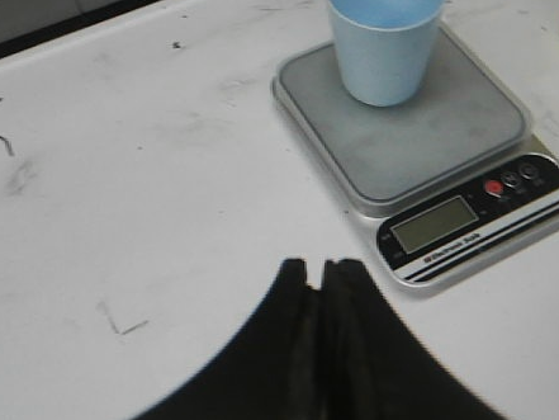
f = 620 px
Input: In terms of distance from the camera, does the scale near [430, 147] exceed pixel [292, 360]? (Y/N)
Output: Y
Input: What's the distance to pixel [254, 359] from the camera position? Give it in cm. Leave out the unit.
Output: 8.3
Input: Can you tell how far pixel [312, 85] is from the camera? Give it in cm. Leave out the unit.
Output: 44.1
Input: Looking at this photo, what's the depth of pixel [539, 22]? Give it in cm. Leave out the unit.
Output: 51.0
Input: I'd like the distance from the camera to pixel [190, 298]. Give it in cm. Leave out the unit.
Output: 40.6
